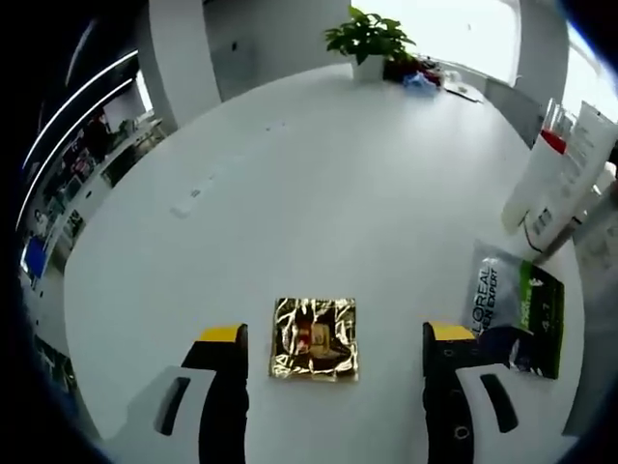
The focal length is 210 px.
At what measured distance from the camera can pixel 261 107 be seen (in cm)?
48.2

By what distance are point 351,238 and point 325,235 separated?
2.4cm

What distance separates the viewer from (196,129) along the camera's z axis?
1.552 feet

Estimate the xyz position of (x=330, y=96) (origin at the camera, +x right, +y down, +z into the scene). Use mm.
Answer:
(4, -412, 491)

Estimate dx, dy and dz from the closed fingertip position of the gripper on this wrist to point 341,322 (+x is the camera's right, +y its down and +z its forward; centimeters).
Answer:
(1.1, 1.1, 1.7)

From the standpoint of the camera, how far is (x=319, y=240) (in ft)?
0.61

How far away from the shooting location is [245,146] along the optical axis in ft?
1.06

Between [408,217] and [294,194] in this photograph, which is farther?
[294,194]

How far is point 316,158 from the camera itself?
27.2 centimetres

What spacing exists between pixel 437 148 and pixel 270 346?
0.35 meters

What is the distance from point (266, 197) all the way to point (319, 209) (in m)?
0.07

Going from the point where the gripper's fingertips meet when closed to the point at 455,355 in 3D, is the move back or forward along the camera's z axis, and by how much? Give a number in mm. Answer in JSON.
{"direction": "back", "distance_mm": 57}

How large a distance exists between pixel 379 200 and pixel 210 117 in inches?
26.53

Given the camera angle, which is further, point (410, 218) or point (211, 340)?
point (410, 218)

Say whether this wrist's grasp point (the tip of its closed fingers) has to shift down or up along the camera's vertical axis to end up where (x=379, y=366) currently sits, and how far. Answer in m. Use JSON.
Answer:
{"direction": "down", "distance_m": 0.039}

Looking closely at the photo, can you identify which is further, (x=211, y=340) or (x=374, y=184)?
(x=374, y=184)

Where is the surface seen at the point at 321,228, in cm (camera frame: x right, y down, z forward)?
(-0.8, -0.9, 19.6)

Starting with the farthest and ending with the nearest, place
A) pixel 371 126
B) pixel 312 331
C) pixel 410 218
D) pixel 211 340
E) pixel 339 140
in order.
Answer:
pixel 371 126 → pixel 339 140 → pixel 410 218 → pixel 312 331 → pixel 211 340

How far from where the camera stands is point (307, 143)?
0.30 metres

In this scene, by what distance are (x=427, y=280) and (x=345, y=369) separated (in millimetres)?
96

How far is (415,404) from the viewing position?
0.321ft

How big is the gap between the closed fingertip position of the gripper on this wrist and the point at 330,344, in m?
0.03

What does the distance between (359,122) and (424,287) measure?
0.33 metres

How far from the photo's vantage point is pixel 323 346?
0.13 meters

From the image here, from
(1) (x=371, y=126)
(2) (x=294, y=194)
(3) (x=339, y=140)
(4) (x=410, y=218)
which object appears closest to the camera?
(4) (x=410, y=218)

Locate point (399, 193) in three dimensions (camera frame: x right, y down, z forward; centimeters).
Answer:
(7.9, -5.0, 21.8)

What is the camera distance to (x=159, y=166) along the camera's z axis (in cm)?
35.4
